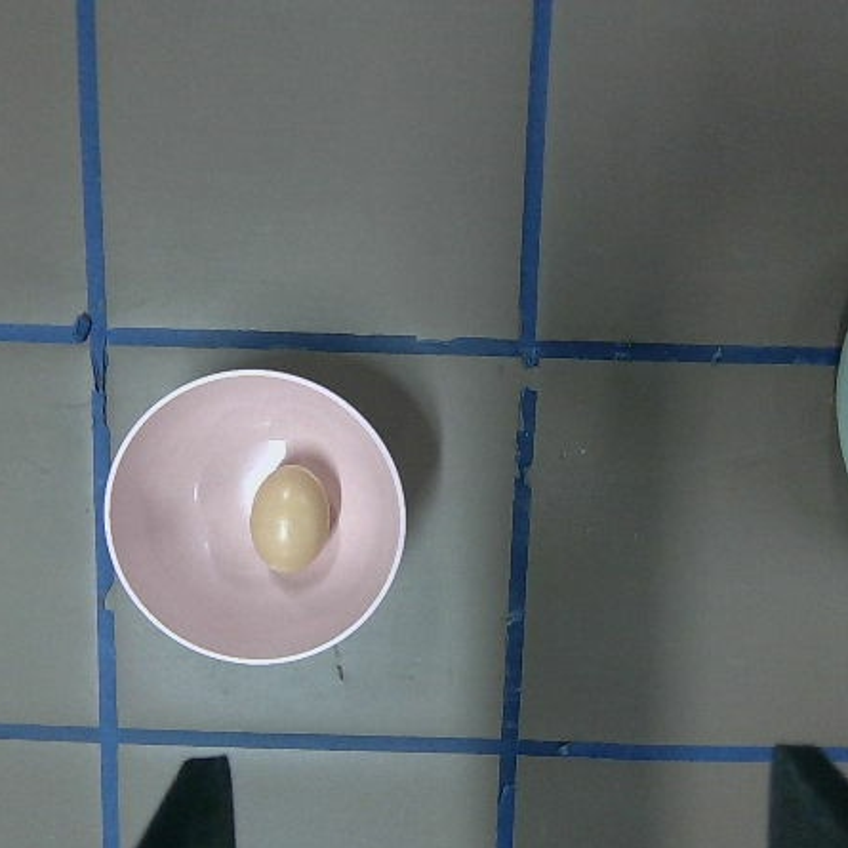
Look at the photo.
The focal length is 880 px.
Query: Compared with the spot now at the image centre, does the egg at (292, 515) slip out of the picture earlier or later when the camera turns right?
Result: earlier
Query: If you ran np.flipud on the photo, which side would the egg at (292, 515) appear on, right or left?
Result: left
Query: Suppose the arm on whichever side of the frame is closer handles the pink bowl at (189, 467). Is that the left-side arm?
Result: yes
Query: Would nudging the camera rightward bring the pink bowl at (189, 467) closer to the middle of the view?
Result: no
